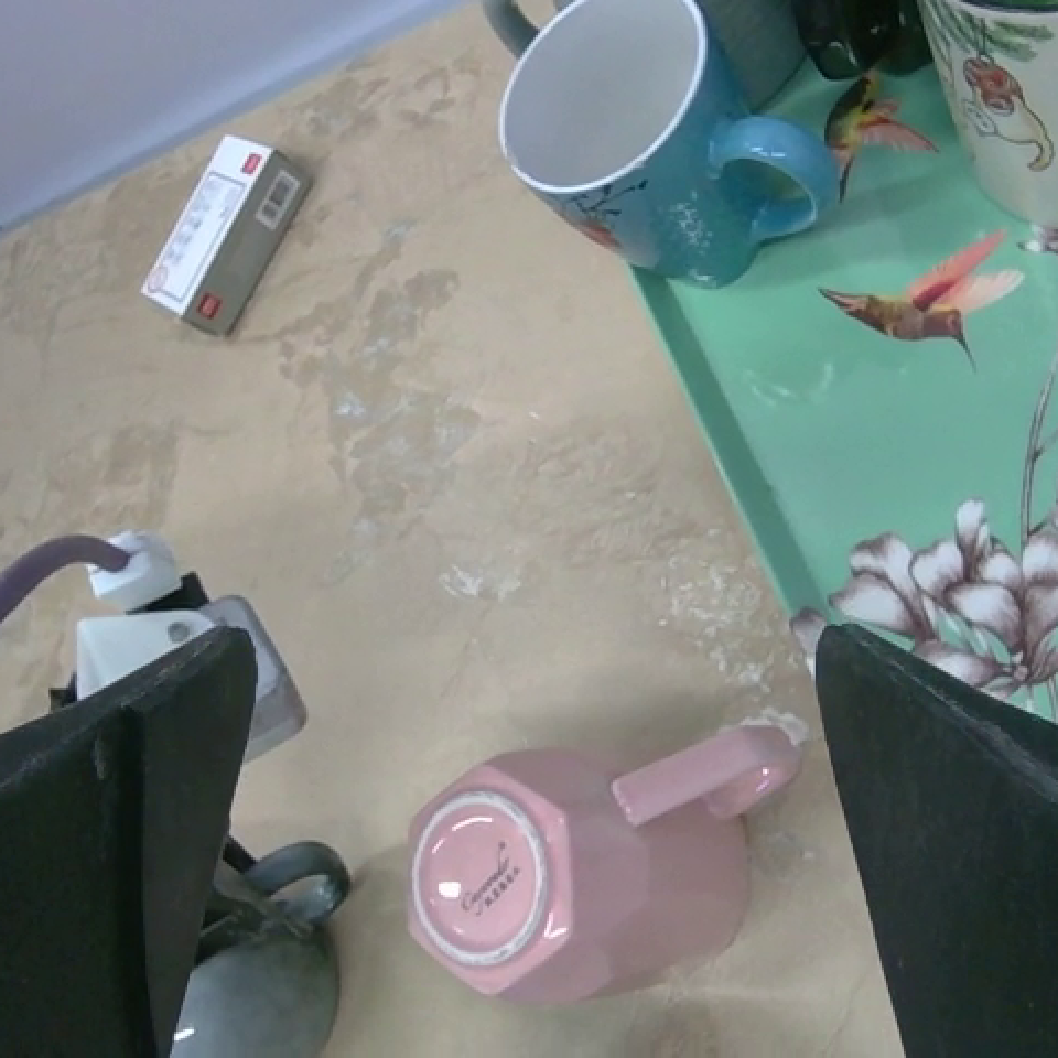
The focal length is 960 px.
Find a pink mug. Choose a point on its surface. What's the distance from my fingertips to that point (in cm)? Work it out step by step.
Where the fingertips would meet: at (534, 642), depth ≈ 15.0 cm
Pink mug: at (587, 873), depth ≈ 26.2 cm
Forward = object depth − fingertip depth = 26.2 − 15.0 = 11.2 cm
Right of the fingertips ≈ 1.3 cm
Down from the fingertips ≈ 7.5 cm
Distance = √(forward² + right² + down²) = √(11.2² + 1.3² + 7.5²) = 13.5 cm
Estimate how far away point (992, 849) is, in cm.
9.2
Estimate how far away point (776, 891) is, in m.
0.335
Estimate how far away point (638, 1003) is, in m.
0.350
